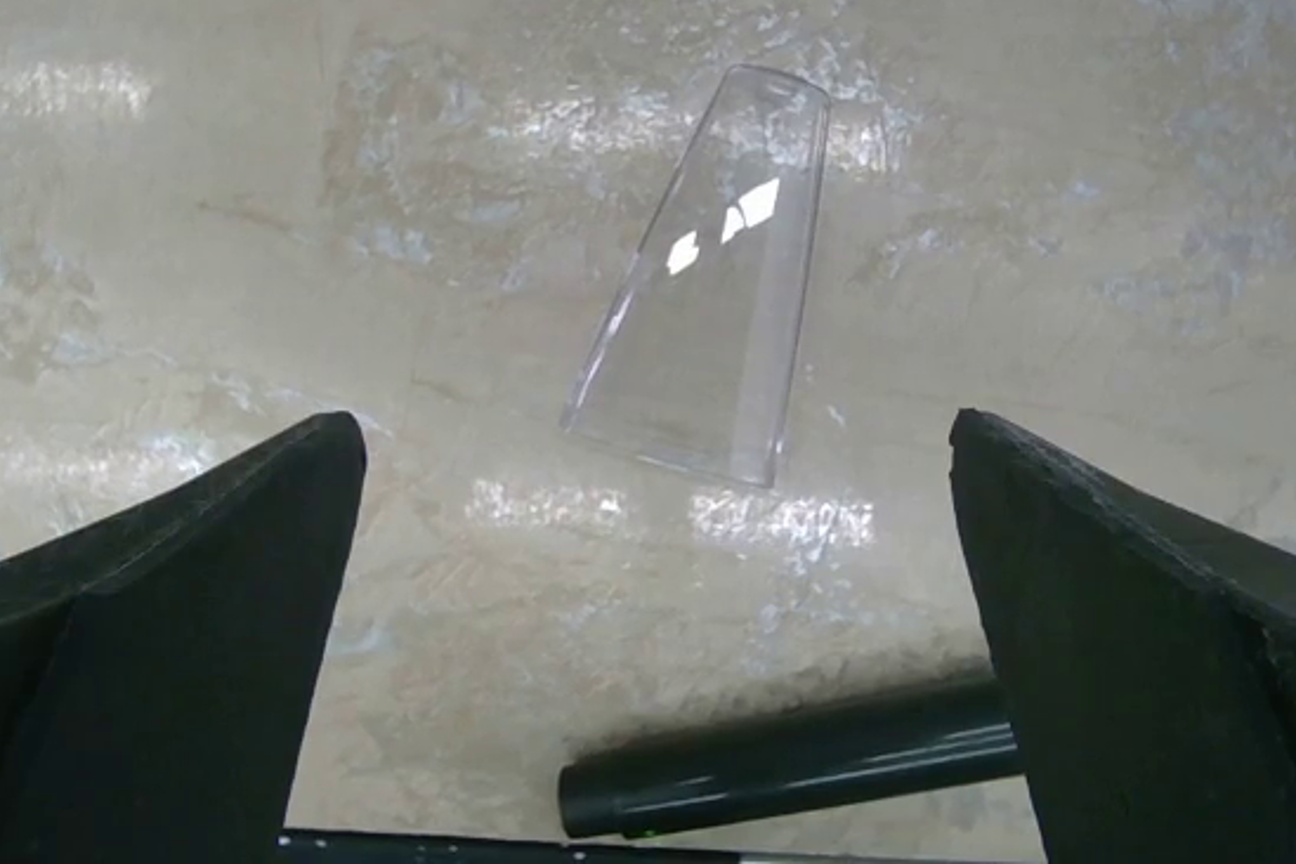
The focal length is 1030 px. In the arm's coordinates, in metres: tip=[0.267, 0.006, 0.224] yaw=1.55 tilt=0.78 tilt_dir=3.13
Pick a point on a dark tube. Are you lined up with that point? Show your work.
Dark tube: pixel (917, 740)
Spot straight below the gripper: (658, 362)
Gap right in the picture ≈ 0.090 m
Gap up in the picture ≈ -0.129 m
Picture right, in the arm's axes = (cos(yaw), sin(yaw)) = (cos(1.55), sin(1.55)) = (0.021, 1.000)
Picture up, in the arm's axes = (-sin(yaw), cos(yaw)) = (-1.000, 0.021)
Move = gap right × picture right + gap up × picture up = 0.090 × (0.021, 1.000) + (-0.129) × (-1.000, 0.021) = (0.131, 0.087) m
Goal = tip + move = (0.267, 0.006) + (0.131, 0.087) = (0.398, 0.093) m
Length of the move = √(0.131² + 0.087²) = 0.157 m
Lined up (within 0.02 m)? 0.157 ≥ 0.02, so no
